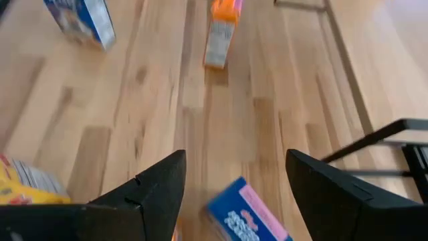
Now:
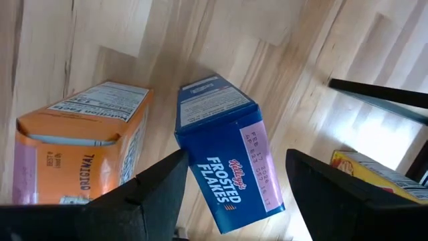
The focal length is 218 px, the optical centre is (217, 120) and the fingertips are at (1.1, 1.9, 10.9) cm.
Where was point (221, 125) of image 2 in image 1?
[229, 193]
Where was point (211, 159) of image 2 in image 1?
[230, 214]
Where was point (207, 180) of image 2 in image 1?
[232, 228]
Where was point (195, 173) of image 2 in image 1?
[224, 226]
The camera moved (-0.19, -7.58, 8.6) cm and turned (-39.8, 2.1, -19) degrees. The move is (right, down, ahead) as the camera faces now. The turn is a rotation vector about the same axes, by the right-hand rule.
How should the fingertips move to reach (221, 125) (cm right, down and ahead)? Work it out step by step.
Same point in image 1: (229, 193)
Lens distortion: small
Corrected for the turn = (229, 193) rotated by (39.8, -2.1, 19) degrees = (222, 37)
Parallax in y = 37 - 125 = -88 px
Pixels from centre = 37 - 120 = -83 px
Depth = (focal length × move down - pixels from centre × move ahead) / parallax = (218 × (-7.58) - (-83) × 8.6) / (-88) = (-1652.44 - (-713.8)) / (-88) = -938.64 / (-88) = 10.7 cm
Right of the camera = (x - centre x) × depth / focal length = (221 - 217) × 10.7 / 218 = 0.2 cm
Down from the camera = (y - centre y) × depth / focal length = (125 - 120) × 10.7 / 218 = 0.2 cm
From the fingertips = (right, down, depth) - fingertips = (0.2, 0.2, 10.7) - (1.1, 1.9, 10.9) = (-0.9, -1.7, -0.2) cm
Between the fingers? maybe
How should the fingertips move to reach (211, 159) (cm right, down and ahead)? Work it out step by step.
Same point in image 1: (230, 214)
Lens distortion: small
Corrected for the turn = (230, 214) rotated by (39.8, -2.1, 19) degrees = (217, 56)
Parallax in y = 56 - 159 = -103 px
Pixels from centre = 56 - 120 = -64 px
Depth = (focal length × move down - pixels from centre × move ahead) / parallax = (218 × (-7.58) - (-64) × 8.6) / (-103) = (-1652.44 - (-550.4)) / (-103) = -1102.04 / (-103) = 10.7 cm
Right of the camera = (x - centre x) × depth / focal length = (211 - 217) × 10.7 / 218 = -0.3 cm
Down from the camera = (y - centre y) × depth / focal length = (159 - 120) × 10.7 / 218 = 1.9 cm
From the fingertips = (right, down, depth) - fingertips = (-0.3, 1.9, 10.7) - (1.1, 1.9, 10.9) = (-1.4, 0.0, -0.2) cm
Between the fingers? yes
